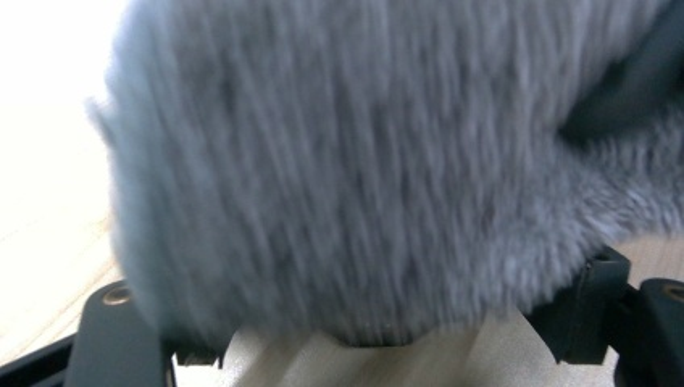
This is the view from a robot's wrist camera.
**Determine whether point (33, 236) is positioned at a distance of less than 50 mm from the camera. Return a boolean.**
false

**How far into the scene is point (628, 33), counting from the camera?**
4.7 cm

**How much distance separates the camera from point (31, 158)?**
13.3 cm

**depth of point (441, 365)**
9.5 cm

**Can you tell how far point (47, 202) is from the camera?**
12.2 cm

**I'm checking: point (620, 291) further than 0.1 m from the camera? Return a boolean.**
false

